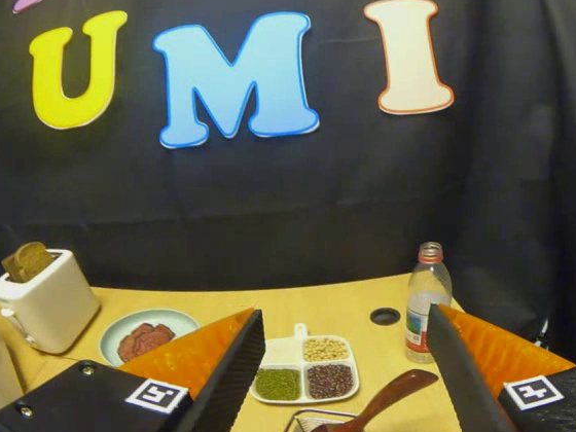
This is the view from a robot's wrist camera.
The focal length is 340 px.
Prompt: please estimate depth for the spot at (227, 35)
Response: Roughly 584mm

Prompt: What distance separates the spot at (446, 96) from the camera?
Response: Roughly 606mm

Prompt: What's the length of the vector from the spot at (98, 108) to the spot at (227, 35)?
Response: Roughly 350mm

